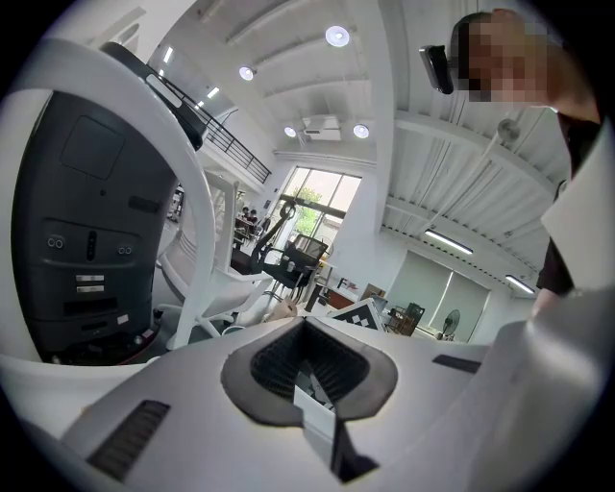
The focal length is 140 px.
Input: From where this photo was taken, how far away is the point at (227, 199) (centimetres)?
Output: The point at (227, 199) sits about 41.7 centimetres away.
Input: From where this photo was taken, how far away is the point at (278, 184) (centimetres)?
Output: The point at (278, 184) sits about 566.8 centimetres away.
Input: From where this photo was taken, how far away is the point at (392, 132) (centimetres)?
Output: The point at (392, 132) sits about 113.7 centimetres away.
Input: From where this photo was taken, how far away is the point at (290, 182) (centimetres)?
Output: The point at (290, 182) sits about 572.1 centimetres away.
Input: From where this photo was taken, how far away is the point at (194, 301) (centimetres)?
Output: The point at (194, 301) sits about 10.7 centimetres away.
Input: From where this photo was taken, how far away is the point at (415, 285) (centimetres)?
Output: The point at (415, 285) sits about 357.9 centimetres away.
